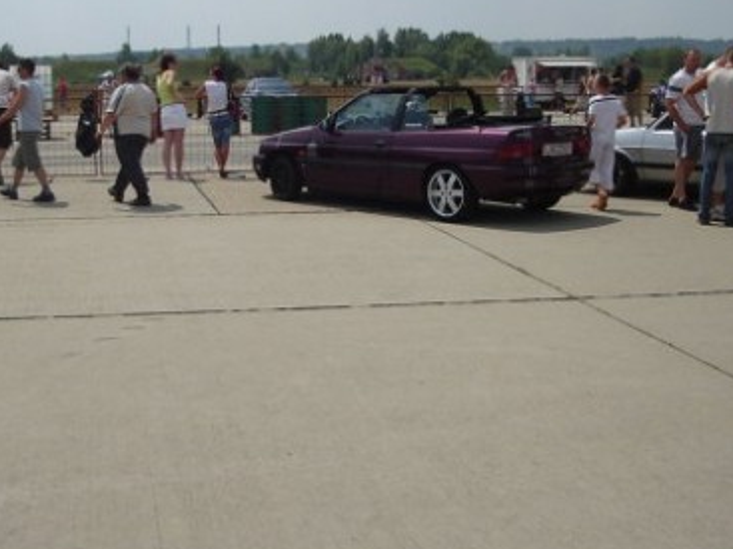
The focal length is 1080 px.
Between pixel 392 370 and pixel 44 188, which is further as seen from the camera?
pixel 44 188

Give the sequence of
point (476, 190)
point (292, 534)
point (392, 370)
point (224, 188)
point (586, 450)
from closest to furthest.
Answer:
1. point (292, 534)
2. point (586, 450)
3. point (392, 370)
4. point (476, 190)
5. point (224, 188)

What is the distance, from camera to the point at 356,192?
40.5 ft

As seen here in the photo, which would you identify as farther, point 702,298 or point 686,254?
point 686,254

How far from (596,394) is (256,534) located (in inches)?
91.0

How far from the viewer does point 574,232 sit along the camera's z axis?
10.8 meters

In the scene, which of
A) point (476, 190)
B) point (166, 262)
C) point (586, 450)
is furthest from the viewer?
point (476, 190)

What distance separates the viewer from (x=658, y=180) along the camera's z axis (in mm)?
13441

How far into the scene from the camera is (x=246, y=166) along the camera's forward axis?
17403 millimetres

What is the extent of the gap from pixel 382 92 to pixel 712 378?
6959 mm

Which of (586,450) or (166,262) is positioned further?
(166,262)

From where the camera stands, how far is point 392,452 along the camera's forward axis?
4.79 metres

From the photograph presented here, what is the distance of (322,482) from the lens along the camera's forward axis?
14.6 feet

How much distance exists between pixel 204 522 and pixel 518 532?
115cm

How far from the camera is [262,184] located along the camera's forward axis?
15.0 m

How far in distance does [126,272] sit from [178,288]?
812 mm

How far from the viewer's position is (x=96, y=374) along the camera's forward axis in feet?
19.3

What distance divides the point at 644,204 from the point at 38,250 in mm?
7093

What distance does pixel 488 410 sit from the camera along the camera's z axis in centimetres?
537

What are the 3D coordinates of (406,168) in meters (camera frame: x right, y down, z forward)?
(0.43, -1.14, 11.69)

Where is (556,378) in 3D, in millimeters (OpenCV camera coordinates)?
(1001, 548, 5894)

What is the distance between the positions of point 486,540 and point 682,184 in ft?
30.0

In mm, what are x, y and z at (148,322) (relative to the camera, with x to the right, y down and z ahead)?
(-1423, 315, 7028)
